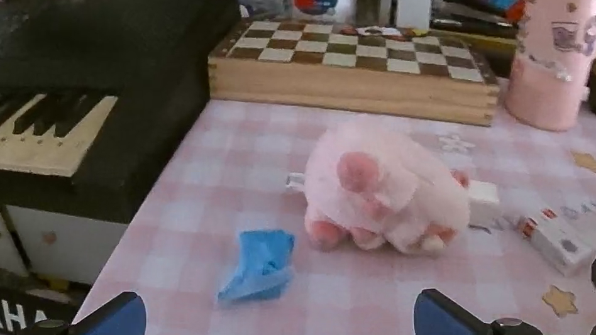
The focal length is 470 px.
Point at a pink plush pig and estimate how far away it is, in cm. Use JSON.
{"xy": [376, 188], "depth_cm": 25.7}
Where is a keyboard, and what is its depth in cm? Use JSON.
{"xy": [61, 100], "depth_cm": 43.2}
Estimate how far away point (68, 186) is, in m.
0.350
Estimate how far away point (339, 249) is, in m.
0.299
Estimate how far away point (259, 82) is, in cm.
44.8
